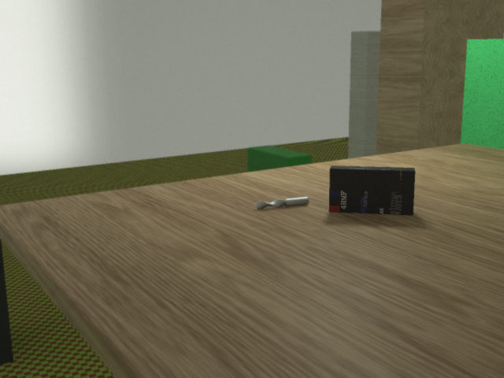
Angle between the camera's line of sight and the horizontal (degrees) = 13
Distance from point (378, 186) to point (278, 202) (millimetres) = 160
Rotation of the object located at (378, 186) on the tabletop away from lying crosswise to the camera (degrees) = 11
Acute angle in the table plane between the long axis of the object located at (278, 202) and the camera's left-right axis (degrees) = 20
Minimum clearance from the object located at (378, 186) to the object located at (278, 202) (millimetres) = 37
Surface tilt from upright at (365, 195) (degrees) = 0
